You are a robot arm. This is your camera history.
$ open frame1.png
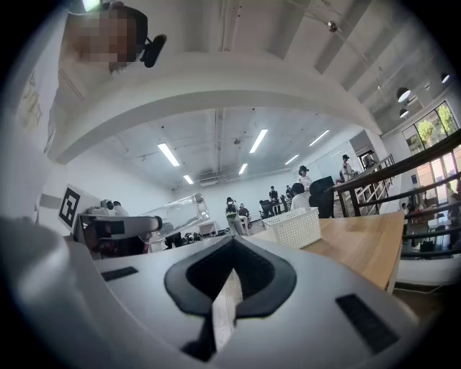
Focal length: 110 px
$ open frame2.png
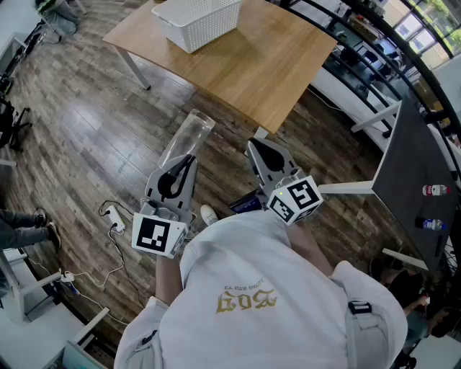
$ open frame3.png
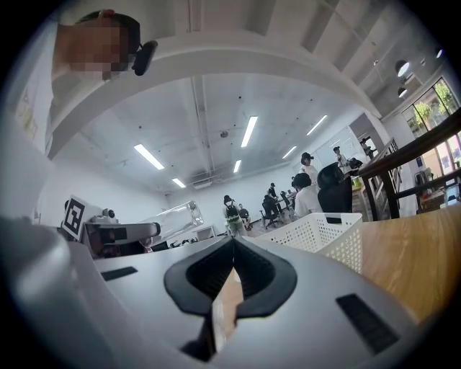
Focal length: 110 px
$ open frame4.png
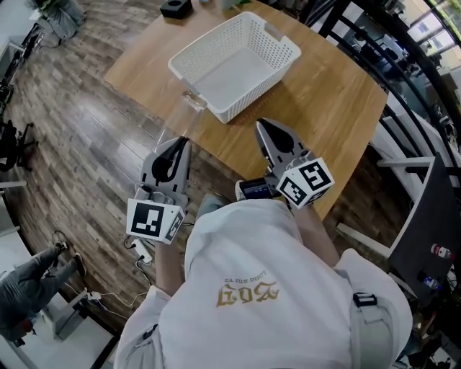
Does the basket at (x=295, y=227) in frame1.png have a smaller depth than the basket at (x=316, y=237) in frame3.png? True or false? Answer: False.
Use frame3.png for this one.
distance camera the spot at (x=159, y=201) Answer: 465.4 centimeters.
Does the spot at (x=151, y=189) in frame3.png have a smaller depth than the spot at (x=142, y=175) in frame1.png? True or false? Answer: False.
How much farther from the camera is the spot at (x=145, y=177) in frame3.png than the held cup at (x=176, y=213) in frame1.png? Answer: 350.8 centimeters.
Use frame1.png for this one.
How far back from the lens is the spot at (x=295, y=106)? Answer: 119.1 centimeters.
